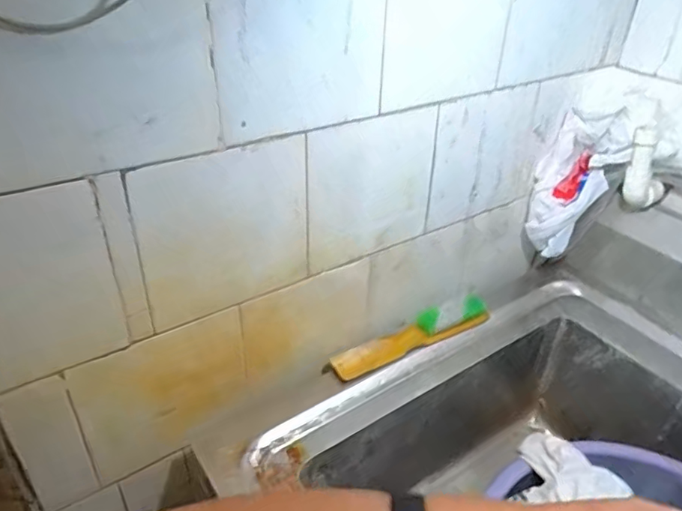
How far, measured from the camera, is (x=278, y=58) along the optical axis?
40.4 centimetres

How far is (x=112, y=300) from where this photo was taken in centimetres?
41.6

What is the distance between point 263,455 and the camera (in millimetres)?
507

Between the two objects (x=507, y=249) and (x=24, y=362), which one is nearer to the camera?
(x=24, y=362)

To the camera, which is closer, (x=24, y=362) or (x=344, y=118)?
(x=24, y=362)

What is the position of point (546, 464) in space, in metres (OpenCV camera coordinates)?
(0.216, 0.219, 0.560)

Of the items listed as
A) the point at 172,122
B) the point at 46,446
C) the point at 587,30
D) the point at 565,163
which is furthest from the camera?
the point at 565,163

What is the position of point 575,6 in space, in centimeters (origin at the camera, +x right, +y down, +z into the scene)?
(24.9, -26.4, 55.6)

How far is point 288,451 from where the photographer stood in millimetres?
511

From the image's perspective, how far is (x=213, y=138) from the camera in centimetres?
40.2

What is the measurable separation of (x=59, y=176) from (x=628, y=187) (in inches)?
23.02

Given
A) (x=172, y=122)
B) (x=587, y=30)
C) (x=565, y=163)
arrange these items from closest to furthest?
1. (x=172, y=122)
2. (x=587, y=30)
3. (x=565, y=163)

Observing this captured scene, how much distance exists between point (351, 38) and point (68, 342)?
0.327 meters

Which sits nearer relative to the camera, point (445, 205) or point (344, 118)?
point (344, 118)

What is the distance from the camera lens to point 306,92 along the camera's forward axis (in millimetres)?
430

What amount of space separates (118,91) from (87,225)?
0.325 feet

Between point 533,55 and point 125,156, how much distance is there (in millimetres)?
426

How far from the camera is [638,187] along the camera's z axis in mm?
614

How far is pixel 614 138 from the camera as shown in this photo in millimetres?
627

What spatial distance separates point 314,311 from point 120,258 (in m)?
0.210

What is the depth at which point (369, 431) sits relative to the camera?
549mm

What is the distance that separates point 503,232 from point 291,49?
15.43 inches

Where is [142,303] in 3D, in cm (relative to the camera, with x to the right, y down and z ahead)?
(-16.0, 3.8, 43.3)
